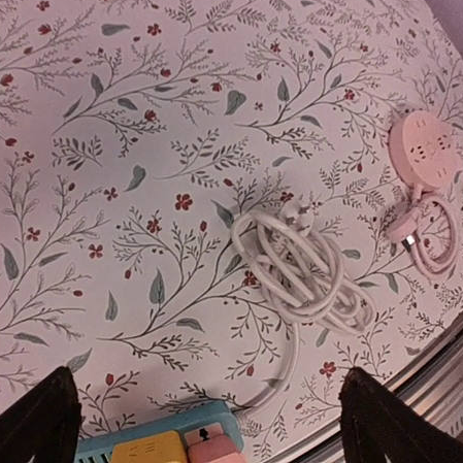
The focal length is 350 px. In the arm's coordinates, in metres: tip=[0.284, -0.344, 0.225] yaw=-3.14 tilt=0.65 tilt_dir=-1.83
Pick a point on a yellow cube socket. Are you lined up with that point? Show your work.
Yellow cube socket: at (162, 448)
Spot straight below the gripper: (161, 313)
Gap right in the image ≈ -0.004 m
Gap up in the image ≈ -0.103 m
Image right, in the arm's axes = (cos(yaw), sin(yaw)) = (cos(-3.14), sin(-3.14)) = (-1.000, -0.002)
Image up, in the arm's axes = (-sin(yaw), cos(yaw)) = (0.002, -1.000)
Move = gap right · image right + gap up · image up = -0.004 · (-1.000, -0.002) + (-0.103) · (0.002, -1.000) = (0.004, 0.103) m
Target = tip + move = (0.284, -0.344) + (0.004, 0.103) = (0.288, -0.241) m
Length of the move = √(0.004² + 0.103²) = 0.103 m
Lined up (within 0.02 m)? 0.103 ≥ 0.02, so no
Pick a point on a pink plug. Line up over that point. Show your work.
Pink plug: at (219, 450)
Spot straight below the gripper: (161, 313)
Gap right in the image ≈ 0.042 m
Gap up in the image ≈ -0.111 m
Image right, in the arm's axes = (cos(yaw), sin(yaw)) = (cos(-3.14), sin(-3.14)) = (-1.000, -0.002)
Image up, in the arm's axes = (-sin(yaw), cos(yaw)) = (0.002, -1.000)
Move = gap right · image right + gap up · image up = 0.042 · (-1.000, -0.002) + (-0.111) · (0.002, -1.000) = (-0.042, 0.111) m
Target = tip + move = (0.284, -0.344) + (-0.042, 0.111) = (0.242, -0.233) m
Length of the move = √((-0.042)² + 0.111²) = 0.119 m
Already lined up (within 0.02 m)? 0.119 ≥ 0.02, so no
